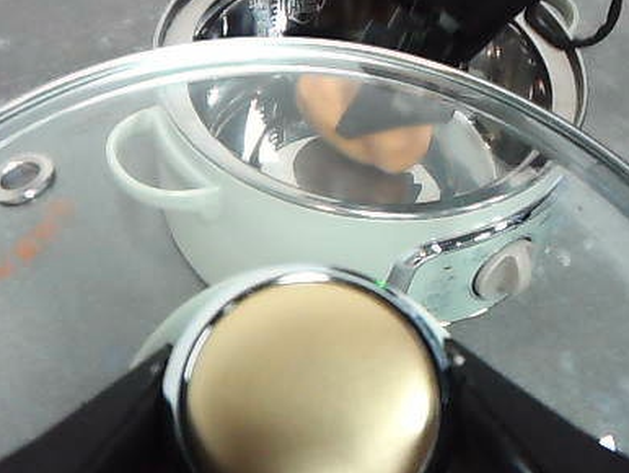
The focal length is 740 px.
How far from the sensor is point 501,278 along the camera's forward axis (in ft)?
1.26

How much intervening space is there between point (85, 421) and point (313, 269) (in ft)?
0.14

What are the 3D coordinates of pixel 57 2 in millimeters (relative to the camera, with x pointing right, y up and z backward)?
(-225, 205, -643)

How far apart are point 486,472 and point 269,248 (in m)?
0.27

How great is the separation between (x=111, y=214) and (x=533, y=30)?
0.922 feet

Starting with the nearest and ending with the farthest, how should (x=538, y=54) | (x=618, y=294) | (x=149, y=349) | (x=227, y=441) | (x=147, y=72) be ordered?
1. (x=227, y=441)
2. (x=149, y=349)
3. (x=147, y=72)
4. (x=538, y=54)
5. (x=618, y=294)

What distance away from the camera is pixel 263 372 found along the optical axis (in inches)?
4.22

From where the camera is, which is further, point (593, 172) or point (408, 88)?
point (408, 88)

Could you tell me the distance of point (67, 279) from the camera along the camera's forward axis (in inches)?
18.23

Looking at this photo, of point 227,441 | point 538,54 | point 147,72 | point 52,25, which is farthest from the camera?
point 52,25

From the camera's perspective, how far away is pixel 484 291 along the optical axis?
38.6cm

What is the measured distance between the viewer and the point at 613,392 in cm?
42.6

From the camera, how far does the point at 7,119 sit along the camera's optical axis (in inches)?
7.62

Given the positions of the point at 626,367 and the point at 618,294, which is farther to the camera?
the point at 618,294

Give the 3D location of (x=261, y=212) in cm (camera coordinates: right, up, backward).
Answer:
(-2.6, 1.1, -35.6)

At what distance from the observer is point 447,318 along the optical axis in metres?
0.39

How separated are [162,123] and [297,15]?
0.538 feet

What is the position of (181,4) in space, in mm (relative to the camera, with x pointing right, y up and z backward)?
(-78, 136, -431)

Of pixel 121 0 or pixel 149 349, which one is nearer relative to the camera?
pixel 149 349

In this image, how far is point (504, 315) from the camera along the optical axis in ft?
1.54

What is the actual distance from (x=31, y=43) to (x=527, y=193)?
0.44 m

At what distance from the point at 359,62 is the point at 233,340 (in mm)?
130

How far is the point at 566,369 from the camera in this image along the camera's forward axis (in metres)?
0.45
